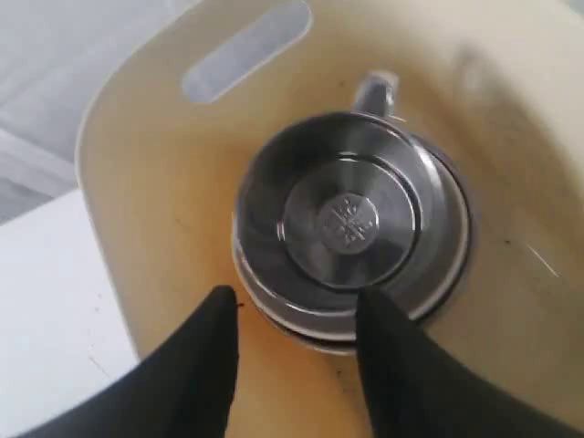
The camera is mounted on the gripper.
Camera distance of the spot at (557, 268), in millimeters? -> Around 245 mm.
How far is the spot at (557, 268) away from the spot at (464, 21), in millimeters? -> Around 144 mm.
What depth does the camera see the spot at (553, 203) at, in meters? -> Around 0.225 m.
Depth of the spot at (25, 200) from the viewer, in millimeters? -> Around 470 mm.
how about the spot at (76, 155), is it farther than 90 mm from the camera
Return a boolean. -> True
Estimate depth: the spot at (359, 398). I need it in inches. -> Around 10.2 in.
